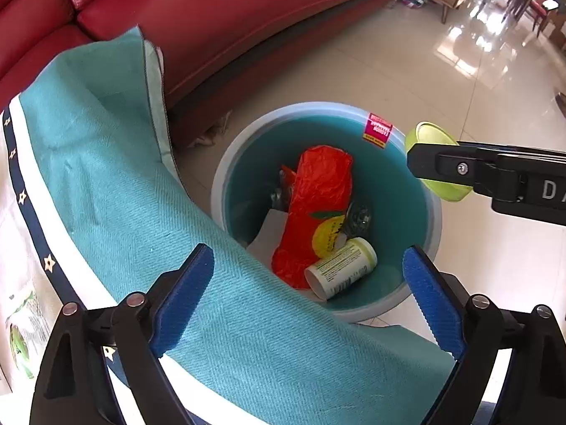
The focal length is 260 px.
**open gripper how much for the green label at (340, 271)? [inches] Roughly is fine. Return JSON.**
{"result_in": 2}

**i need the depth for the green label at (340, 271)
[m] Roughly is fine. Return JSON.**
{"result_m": 0.31}

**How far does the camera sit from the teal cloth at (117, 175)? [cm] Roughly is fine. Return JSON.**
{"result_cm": 16}

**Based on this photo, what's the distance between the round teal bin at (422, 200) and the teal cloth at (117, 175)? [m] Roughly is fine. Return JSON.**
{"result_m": 0.30}

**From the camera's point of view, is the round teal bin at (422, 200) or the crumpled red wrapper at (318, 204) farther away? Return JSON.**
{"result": "crumpled red wrapper"}

